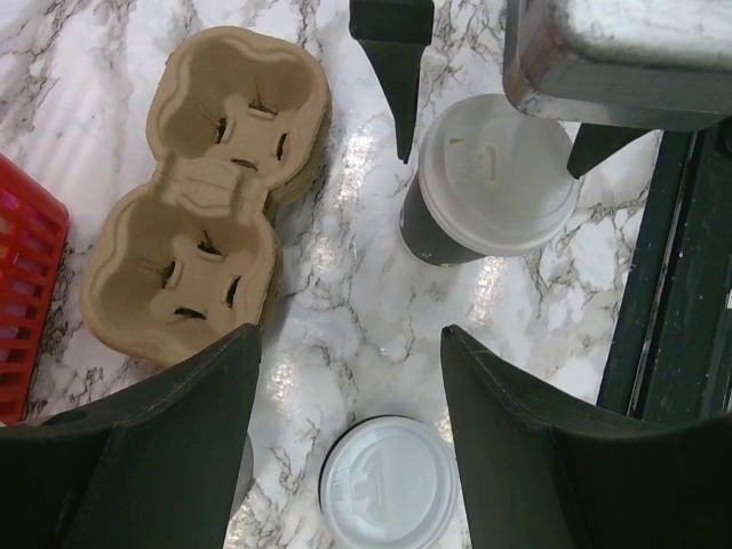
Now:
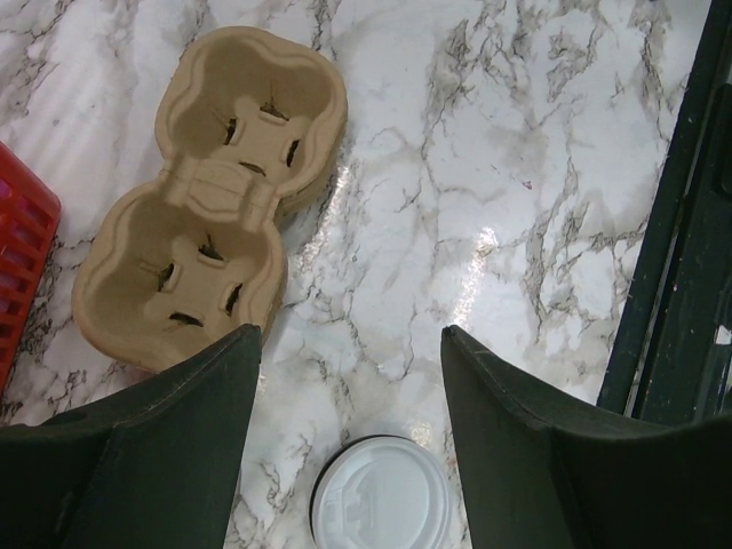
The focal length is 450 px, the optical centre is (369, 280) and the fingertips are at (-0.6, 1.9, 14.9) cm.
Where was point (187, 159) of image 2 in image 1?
[178, 159]
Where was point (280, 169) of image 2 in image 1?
[271, 163]
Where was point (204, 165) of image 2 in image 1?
[194, 164]
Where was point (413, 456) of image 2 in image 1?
[418, 435]
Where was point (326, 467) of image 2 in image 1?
[332, 447]
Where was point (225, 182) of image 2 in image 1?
[215, 179]
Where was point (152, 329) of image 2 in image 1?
[157, 324]
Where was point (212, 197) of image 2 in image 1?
[203, 194]
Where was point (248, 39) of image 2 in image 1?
[230, 38]
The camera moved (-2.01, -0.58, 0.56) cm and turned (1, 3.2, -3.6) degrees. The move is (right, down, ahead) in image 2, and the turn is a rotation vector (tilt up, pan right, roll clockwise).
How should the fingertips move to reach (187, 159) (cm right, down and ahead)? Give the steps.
Match in image 1: (178, 159)
Lens distortion: small
Without the rotation = (178, 159) rotated by (-1, -3.2, 3.6) degrees = (157, 152)
Disparity in x = 157 - 187 = -30 px
Pixels from centre = 157 - 369 = -212 px
Depth = (focal length × move right - pixels from centre × move ahead) / disparity = (450 × (-2.01) - (-212) × 0.56) / (-30) = (-904.5 - (-118.72)) / (-30) = -785.78 / (-30) = 26.2 cm
Right of the camera = (x - centre x) × depth / focal length = (187 - 369) × 26.2 / 450 = -10.6 cm
Down from the camera = (y - centre y) × depth / focal length = (159 - 280) × 26.2 / 450 = -7.0 cm
From the fingertips = (right, down, depth) - fingertips = (-10.6, -7.0, 26.2) - (-0.6, 1.9, 14.9) = (-10.0, -8.9, 11.3) cm
Would the fingertips close on that exact spot? no
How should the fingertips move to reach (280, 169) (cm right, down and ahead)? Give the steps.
Match in image 1: (271, 163)
Lens distortion: small
Without the rotation = (271, 163) rotated by (-1, -3.2, 3.6) degrees = (252, 163)
Disparity in x = 252 - 280 = -28 px
Pixels from centre = 252 - 369 = -117 px
Depth = (focal length × move right - pixels from centre × move ahead) / disparity = (450 × (-2.01) - (-117) × 0.56) / (-28) = (-904.5 - (-65.52)) / (-28) = -838.98 / (-28) = 30.0 cm
Right of the camera = (x - centre x) × depth / focal length = (280 - 369) × 30.0 / 450 = -5.9 cm
Down from the camera = (y - centre y) × depth / focal length = (169 - 280) × 30.0 / 450 = -7.4 cm
From the fingertips = (right, down, depth) - fingertips = (-5.9, -7.4, 30.0) - (-0.6, 1.9, 14.9) = (-5.3, -9.3, 15.1) cm
Would the fingertips close on that exact spot? no
